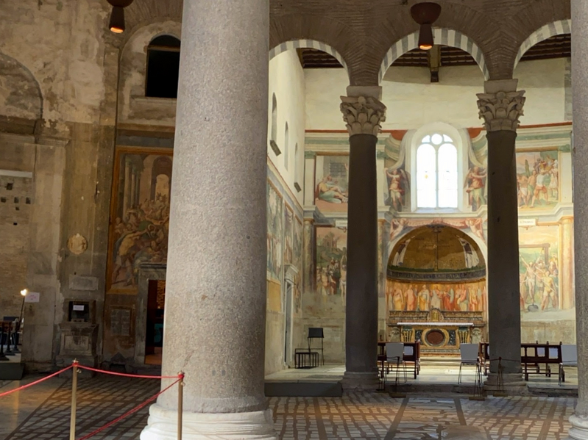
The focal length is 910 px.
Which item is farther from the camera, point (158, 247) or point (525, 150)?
point (525, 150)

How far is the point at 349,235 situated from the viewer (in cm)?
1489

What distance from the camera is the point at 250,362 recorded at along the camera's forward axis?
6506 mm

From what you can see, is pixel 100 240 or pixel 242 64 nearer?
pixel 242 64

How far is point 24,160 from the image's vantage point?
50.5 ft

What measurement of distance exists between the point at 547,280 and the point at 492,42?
10282 mm

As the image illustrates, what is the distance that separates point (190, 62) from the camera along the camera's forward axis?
6.64 m

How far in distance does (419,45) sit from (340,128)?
9.47 meters

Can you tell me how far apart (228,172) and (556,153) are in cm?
1866

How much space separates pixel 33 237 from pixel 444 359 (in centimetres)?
1245

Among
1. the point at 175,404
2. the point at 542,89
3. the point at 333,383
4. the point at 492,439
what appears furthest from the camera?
the point at 542,89

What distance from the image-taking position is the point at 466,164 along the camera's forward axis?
80.9 feet

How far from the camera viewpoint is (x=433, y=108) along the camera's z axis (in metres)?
24.8

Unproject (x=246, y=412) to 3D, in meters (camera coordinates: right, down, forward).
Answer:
(-0.31, 1.31, 6.35)

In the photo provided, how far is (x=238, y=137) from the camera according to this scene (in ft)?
21.4

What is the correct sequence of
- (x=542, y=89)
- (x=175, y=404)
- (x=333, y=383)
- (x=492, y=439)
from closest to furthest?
(x=175, y=404) < (x=492, y=439) < (x=333, y=383) < (x=542, y=89)

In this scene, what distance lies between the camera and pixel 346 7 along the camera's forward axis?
1532 centimetres

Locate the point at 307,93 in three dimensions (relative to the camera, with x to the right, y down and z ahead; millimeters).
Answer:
(401, -3498, 24858)

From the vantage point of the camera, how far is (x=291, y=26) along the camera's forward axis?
1545 centimetres

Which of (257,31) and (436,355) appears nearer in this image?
(257,31)

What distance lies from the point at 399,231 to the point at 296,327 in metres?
4.00

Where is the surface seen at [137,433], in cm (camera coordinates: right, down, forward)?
(-150, 206, 919)

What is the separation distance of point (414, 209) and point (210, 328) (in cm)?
1905
